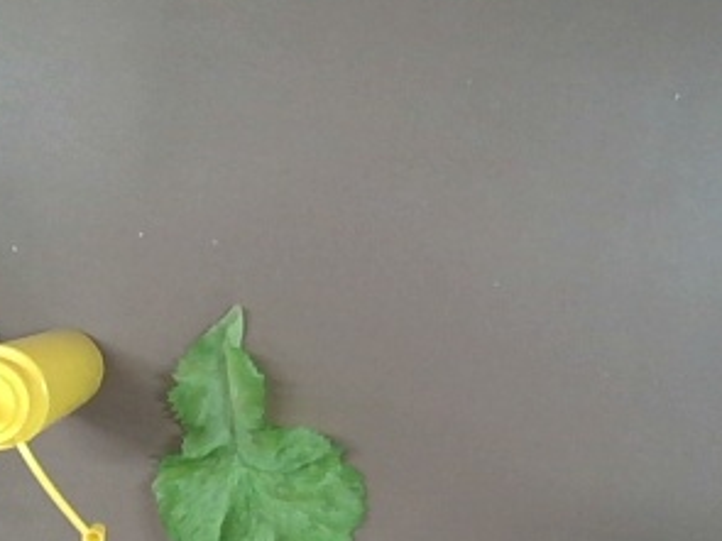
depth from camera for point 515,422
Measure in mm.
566 mm

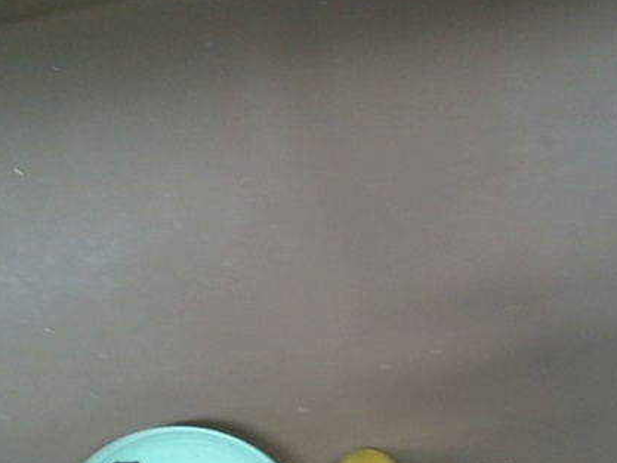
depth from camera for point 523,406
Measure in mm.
449 mm

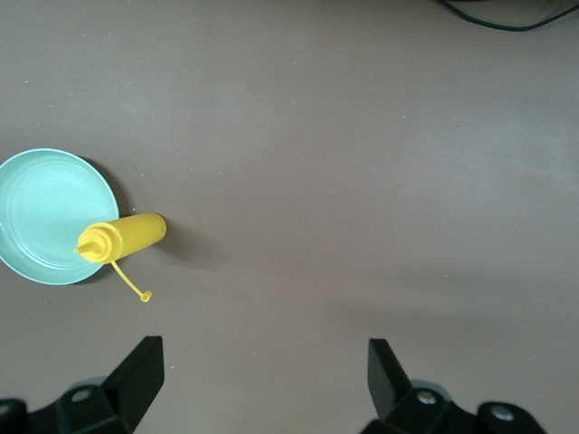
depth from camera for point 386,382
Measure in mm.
117 mm

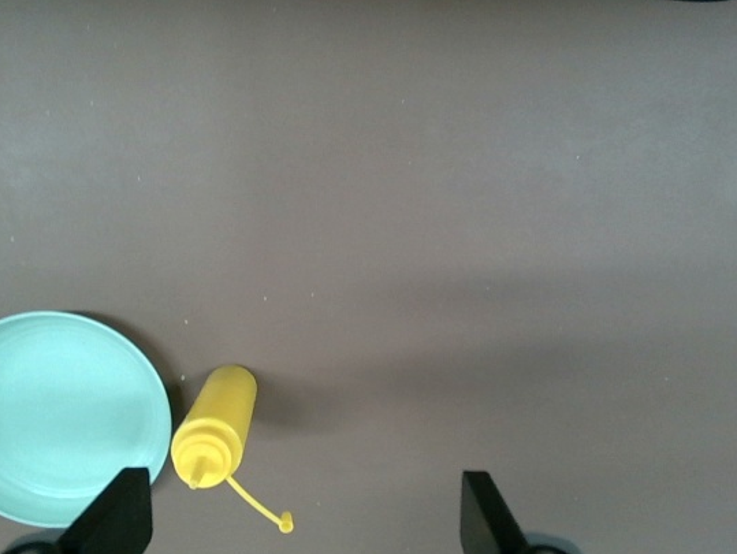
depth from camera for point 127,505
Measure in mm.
130 mm

